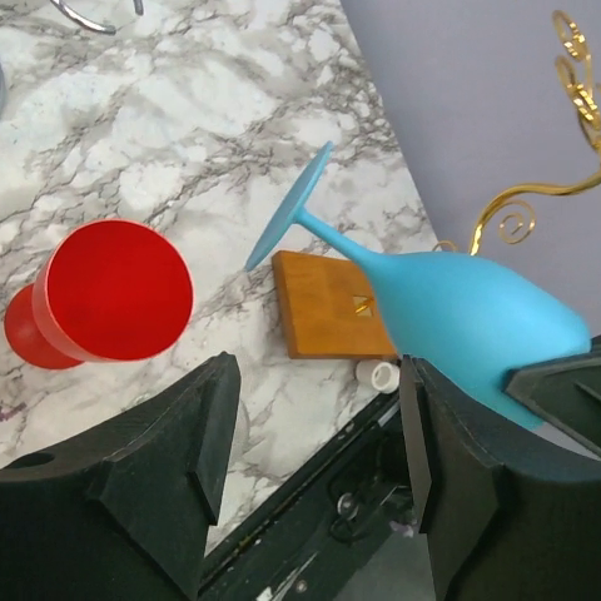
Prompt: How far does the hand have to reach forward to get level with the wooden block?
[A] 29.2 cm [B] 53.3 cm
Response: A

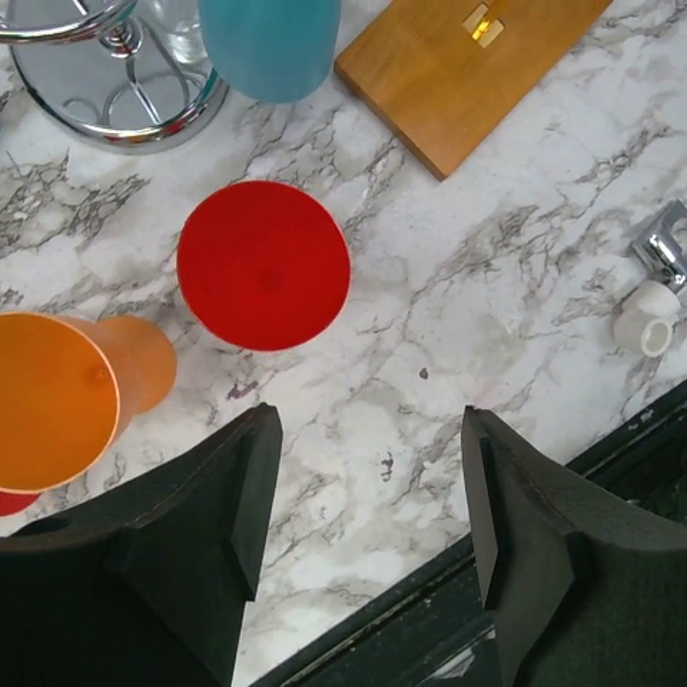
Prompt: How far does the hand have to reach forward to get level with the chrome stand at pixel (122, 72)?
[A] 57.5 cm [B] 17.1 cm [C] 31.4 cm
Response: C

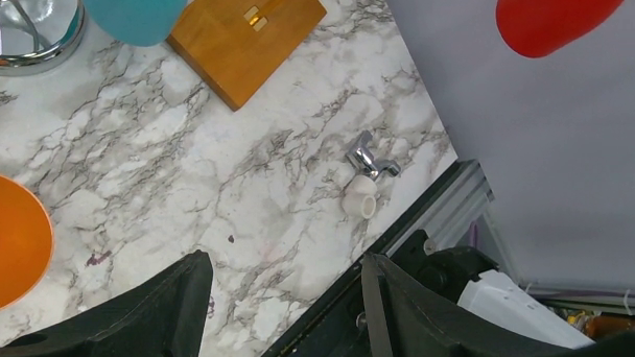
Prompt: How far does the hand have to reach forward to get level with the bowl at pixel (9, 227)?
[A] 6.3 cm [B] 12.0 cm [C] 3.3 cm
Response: B

